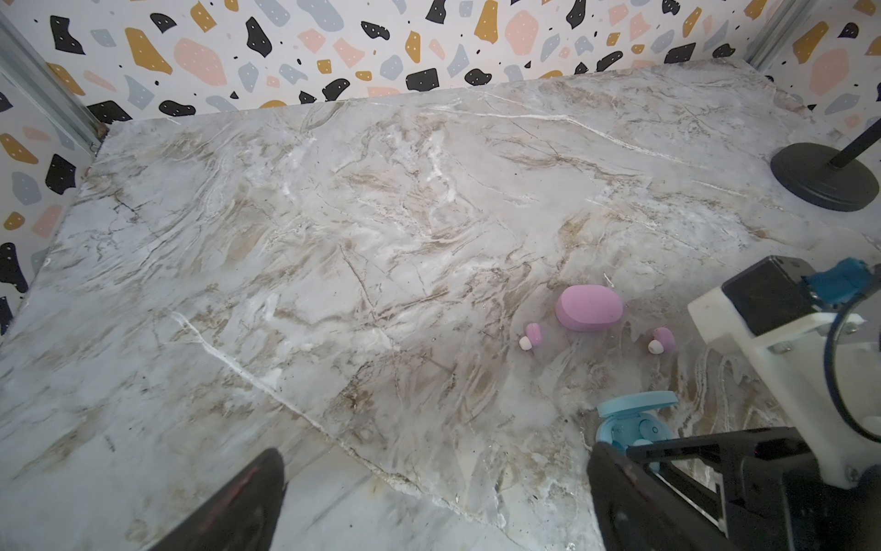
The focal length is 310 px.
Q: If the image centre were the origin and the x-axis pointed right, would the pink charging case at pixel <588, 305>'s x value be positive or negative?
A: Positive
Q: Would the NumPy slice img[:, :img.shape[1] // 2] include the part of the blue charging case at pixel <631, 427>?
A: No
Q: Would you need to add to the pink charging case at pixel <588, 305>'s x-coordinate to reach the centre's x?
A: No
